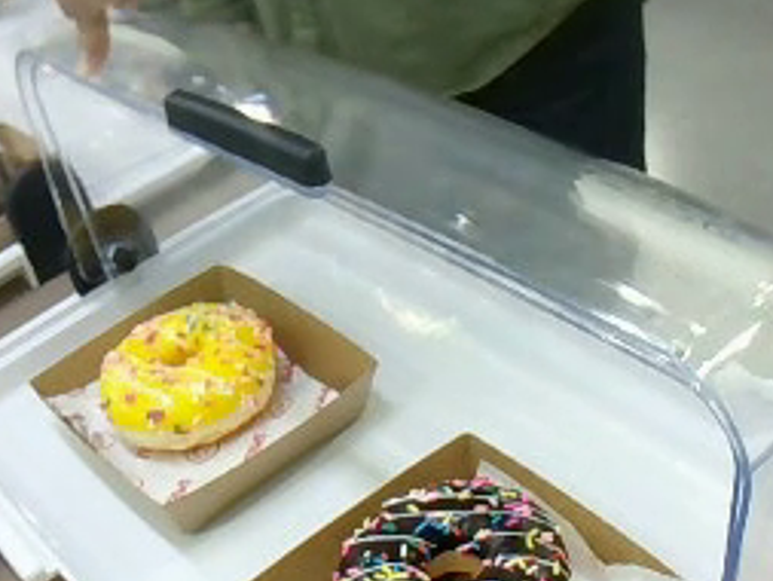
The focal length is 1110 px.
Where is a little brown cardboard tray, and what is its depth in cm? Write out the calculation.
Pixel: (227, 469)
Edges: (99, 464), (315, 318)
Apparent span = √((315 − 99)² + (464 − 318)²) = 261 px
True span ≈ 12.8 cm
Depth = focal length × true span ÷ apparent span = 1110 × 12.8 ÷ 261 = 54.4 cm
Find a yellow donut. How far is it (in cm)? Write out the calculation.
Pixel: (194, 371)
Edges: (106, 405), (274, 349)
Apparent span = √((274 − 106)² + (405 − 349)²) = 177 px
True span ≈ 8.5 cm
Depth = focal length × true span ÷ apparent span = 1110 × 8.5 ÷ 177 = 53.3 cm
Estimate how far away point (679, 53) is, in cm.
241.0
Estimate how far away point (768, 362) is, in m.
0.28
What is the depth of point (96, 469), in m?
0.55
